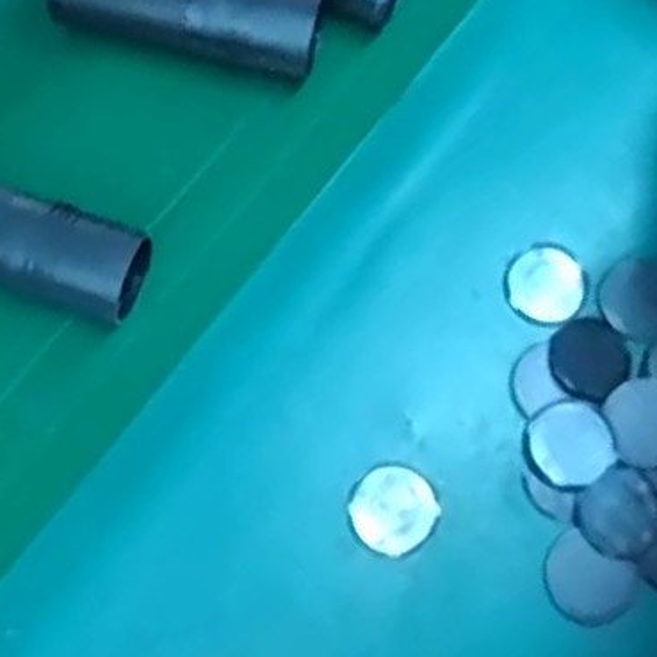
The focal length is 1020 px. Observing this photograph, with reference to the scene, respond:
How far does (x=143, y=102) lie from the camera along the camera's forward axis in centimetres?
67.9

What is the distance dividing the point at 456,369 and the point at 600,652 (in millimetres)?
176

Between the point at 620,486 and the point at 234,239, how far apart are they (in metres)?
0.284

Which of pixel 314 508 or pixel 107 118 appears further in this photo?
pixel 107 118

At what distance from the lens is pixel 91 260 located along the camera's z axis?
0.575m

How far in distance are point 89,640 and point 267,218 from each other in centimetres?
27.5

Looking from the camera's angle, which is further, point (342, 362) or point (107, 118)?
point (107, 118)

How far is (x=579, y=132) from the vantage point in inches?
26.43

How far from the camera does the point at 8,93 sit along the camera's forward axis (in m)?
0.679

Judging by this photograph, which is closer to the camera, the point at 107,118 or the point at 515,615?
the point at 515,615

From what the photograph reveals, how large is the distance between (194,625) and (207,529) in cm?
5.3

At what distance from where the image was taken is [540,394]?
23.64 inches

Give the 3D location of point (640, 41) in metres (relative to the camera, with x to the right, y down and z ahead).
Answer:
(0.208, -0.191, 0.663)

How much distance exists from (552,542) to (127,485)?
0.243m

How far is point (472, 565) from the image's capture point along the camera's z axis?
0.585 m

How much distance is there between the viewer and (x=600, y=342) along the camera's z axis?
0.611 metres

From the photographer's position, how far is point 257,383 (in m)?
0.590

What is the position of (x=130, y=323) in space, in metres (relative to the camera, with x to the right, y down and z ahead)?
(-0.122, -0.004, 0.640)

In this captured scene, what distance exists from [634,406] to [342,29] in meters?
0.307

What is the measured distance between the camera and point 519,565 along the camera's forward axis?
0.584 metres

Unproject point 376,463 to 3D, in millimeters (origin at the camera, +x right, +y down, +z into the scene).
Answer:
(28, 77, 591)
